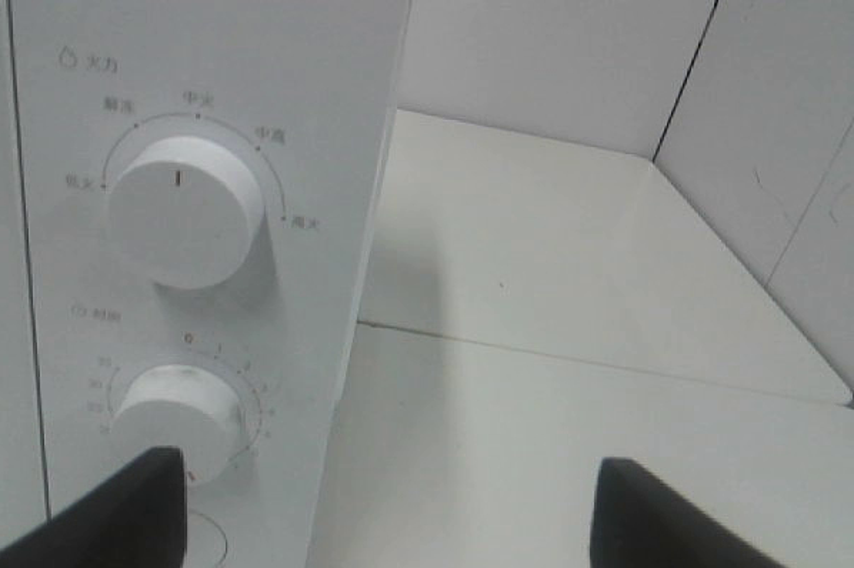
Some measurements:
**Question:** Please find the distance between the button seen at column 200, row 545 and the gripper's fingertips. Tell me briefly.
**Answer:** 16.1 cm.

